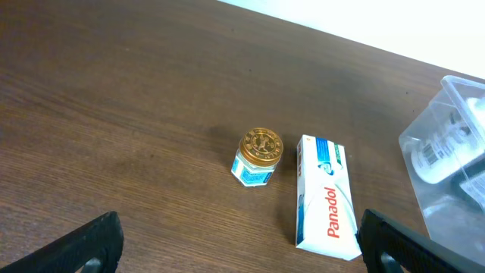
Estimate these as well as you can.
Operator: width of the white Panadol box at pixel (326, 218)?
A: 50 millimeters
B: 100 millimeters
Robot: A
